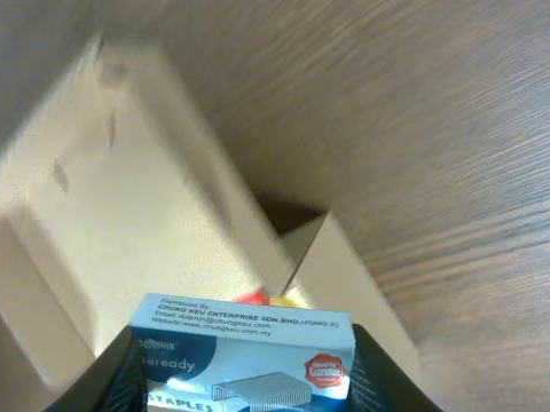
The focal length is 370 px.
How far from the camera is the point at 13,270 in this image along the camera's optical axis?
10.11 inches

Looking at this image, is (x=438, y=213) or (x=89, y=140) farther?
(x=438, y=213)

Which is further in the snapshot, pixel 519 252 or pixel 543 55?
pixel 519 252

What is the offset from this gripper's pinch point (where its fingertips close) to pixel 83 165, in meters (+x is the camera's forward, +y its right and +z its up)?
(0.123, -0.109, 0.059)

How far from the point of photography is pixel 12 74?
331 mm

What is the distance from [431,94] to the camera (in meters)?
0.236

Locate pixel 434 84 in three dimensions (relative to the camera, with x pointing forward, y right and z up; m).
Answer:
(0.233, 0.097, 0.074)

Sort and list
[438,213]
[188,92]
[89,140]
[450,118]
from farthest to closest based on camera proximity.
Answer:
[188,92]
[438,213]
[450,118]
[89,140]

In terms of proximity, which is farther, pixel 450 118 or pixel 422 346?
pixel 422 346

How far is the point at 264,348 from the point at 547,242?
24.2 cm

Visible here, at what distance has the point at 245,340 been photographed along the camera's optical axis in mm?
77

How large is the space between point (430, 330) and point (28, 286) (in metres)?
0.305

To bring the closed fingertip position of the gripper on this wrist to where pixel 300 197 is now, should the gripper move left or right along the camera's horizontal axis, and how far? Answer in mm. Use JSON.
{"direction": "right", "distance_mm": 27}

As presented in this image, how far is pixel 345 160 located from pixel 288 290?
114 mm

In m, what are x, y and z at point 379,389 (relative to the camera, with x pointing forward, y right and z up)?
(0.063, 0.017, -0.030)

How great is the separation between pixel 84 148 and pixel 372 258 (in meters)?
0.214

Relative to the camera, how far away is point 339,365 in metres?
0.074

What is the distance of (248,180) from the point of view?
295mm

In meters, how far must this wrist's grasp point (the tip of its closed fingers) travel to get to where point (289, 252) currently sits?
0.149

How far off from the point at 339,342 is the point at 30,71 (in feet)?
1.229

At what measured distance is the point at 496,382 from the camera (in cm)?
29.2

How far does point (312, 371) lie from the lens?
0.255 feet

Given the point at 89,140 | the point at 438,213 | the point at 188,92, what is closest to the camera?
the point at 89,140

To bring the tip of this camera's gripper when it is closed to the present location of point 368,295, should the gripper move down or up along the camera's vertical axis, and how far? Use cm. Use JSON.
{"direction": "down", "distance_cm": 2.9}

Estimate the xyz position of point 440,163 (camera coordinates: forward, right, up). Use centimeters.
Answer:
(24.8, 10.6, 2.8)

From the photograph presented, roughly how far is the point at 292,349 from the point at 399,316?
245 mm

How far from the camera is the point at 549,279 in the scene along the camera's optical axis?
0.254 metres
